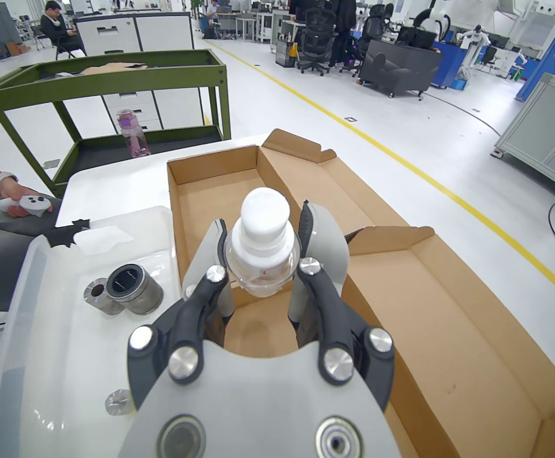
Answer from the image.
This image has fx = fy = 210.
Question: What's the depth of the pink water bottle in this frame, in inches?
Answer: 30.7 inches

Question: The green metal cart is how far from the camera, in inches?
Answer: 19.5 inches

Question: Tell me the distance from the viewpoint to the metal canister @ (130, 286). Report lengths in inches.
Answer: 11.7 inches

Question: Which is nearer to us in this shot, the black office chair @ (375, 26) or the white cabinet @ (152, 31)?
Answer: the white cabinet

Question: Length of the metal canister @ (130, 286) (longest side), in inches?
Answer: 3.2 inches

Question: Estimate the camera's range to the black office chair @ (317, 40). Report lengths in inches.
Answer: 131.7 inches

